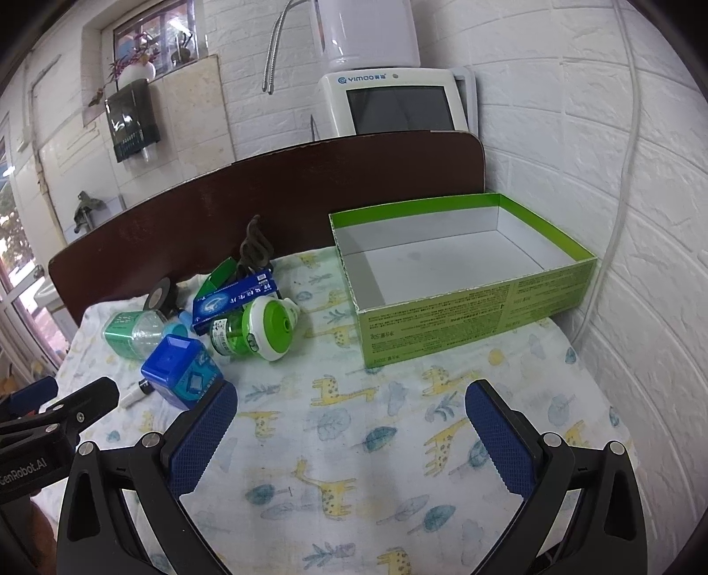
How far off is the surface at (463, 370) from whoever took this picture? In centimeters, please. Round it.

21 cm

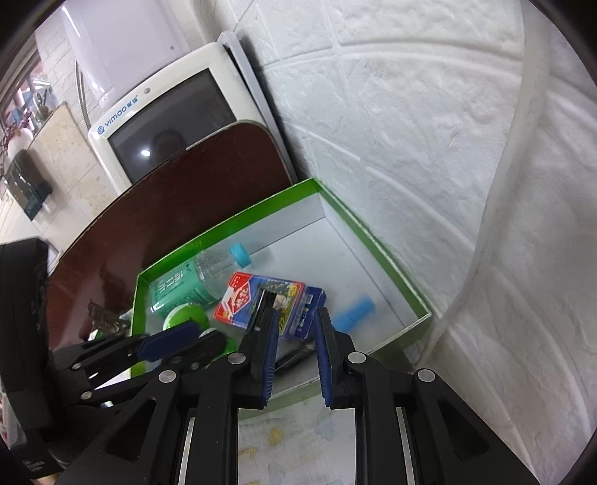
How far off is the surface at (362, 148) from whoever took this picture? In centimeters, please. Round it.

13 cm

